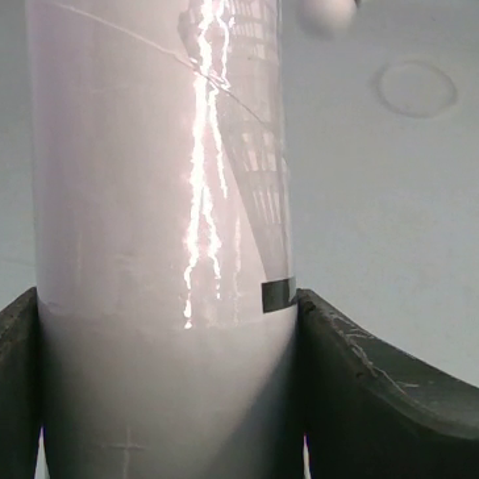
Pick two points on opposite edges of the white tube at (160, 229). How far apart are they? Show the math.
Physical size ≈ 5.4 cm
Opposite edges: (37, 235), (289, 224)
Apparent size = √((289 − 37)² + (235 − 224)²) = 252 px
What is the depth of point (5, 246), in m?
0.44
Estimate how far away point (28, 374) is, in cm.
11.7
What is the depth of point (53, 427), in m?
0.12
